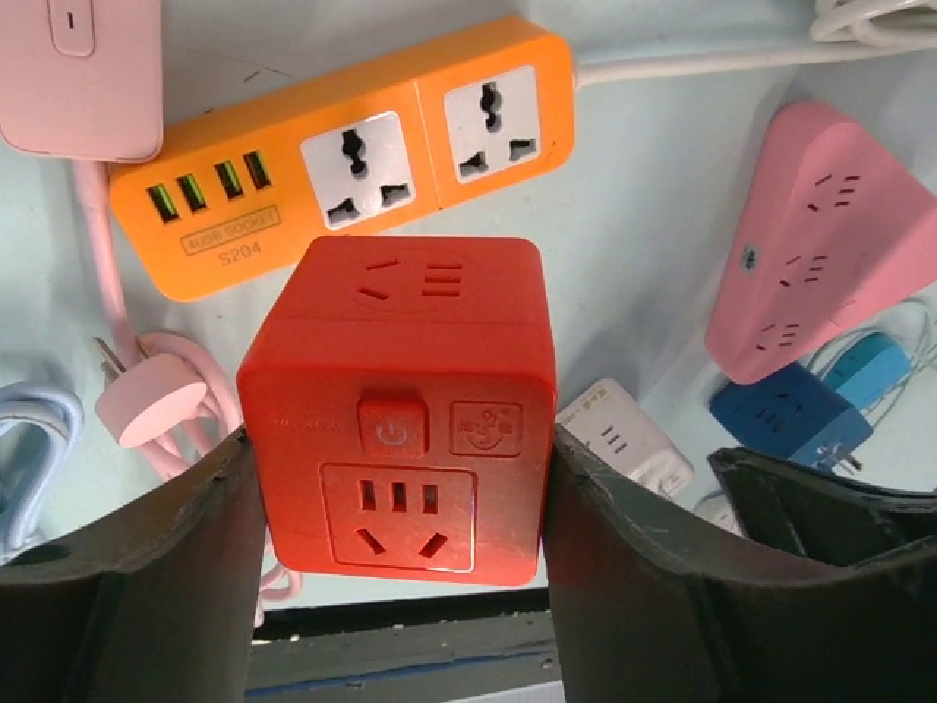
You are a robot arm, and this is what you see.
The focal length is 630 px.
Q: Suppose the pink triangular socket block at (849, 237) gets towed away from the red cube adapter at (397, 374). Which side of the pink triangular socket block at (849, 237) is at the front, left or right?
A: Right.
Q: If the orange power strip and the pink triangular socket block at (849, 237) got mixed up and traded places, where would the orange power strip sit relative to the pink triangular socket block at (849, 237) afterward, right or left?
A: Right.
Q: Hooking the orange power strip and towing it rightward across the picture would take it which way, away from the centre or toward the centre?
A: Toward the centre.
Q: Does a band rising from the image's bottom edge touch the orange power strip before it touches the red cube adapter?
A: No.
